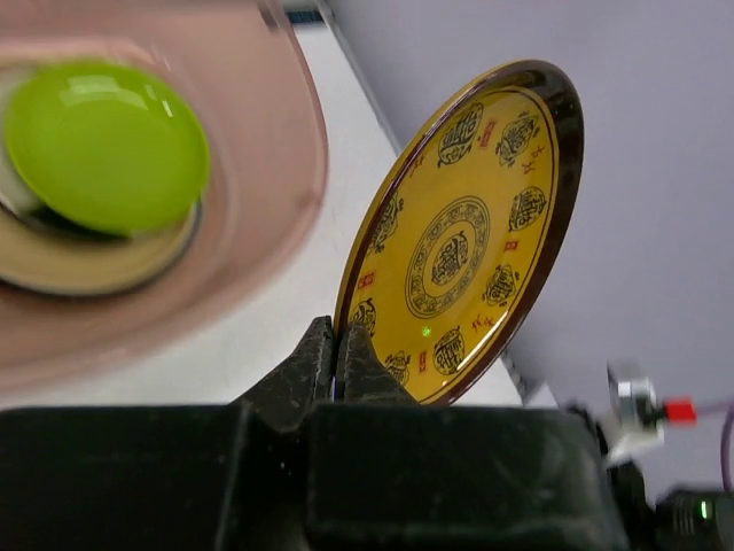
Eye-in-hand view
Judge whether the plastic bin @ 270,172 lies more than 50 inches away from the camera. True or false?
false
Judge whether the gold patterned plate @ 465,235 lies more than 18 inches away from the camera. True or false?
false
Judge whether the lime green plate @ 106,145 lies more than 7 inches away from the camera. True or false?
true
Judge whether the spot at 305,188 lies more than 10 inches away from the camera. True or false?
true
